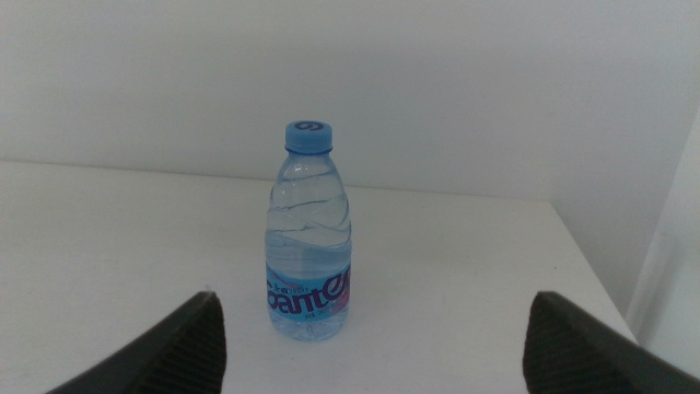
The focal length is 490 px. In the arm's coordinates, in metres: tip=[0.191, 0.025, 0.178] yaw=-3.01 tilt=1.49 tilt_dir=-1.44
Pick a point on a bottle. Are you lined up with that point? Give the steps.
Bottle: at (307, 234)
Where the gripper would land if it went straight down: below the picture
Gap right in the picture ≈ -0.030 m
Gap up in the picture ≈ 0.201 m
Picture right, in the arm's axes = (cos(yaw), sin(yaw)) = (cos(-3.01), sin(-3.01)) = (-0.991, -0.131)
Picture up, in the arm's axes = (-sin(yaw), cos(yaw)) = (0.131, -0.991)
Move = gap right × picture right + gap up × picture up = -0.030 × (-0.991, -0.131) + 0.201 × (0.131, -0.991) = (0.056, -0.195) m
New position = tip + move = (0.191, 0.025) + (0.056, -0.195) = (0.247, -0.170) m
Distance to move = √(0.056² + (-0.195)²) = 0.203 m
Lined up (within 0.02 m)? 0.203 ≥ 0.02, so no
